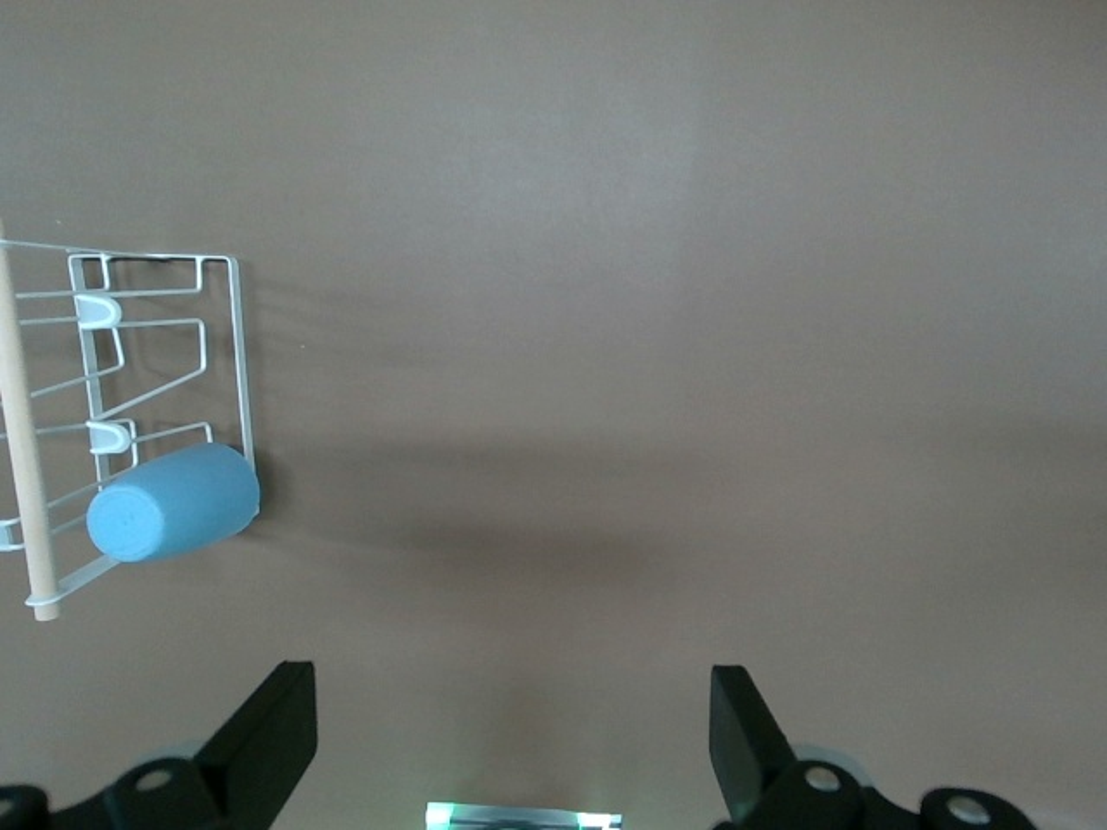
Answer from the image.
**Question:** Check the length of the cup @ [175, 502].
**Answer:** 137 mm

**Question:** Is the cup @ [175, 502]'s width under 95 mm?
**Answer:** yes

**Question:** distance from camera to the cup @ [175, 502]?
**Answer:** 458 mm

